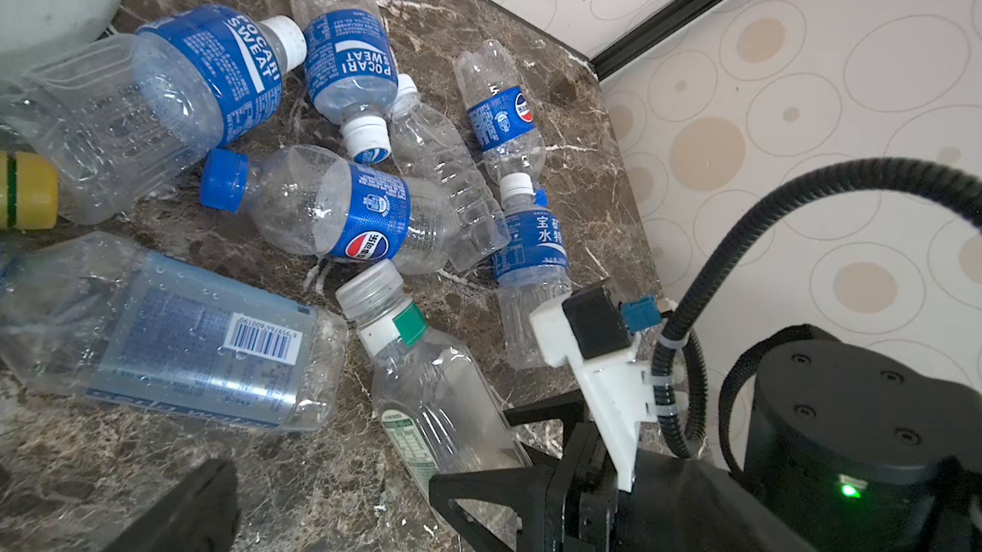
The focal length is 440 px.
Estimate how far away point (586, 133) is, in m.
0.624
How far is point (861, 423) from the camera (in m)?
0.149
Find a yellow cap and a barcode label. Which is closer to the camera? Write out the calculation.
Yellow cap: pixel (37, 191), depth ~ 17.7 cm
Barcode label: pixel (263, 339), depth ~ 20.0 cm
Depths: 17.7 < 20.0
Answer: yellow cap
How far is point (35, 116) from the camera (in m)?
0.169
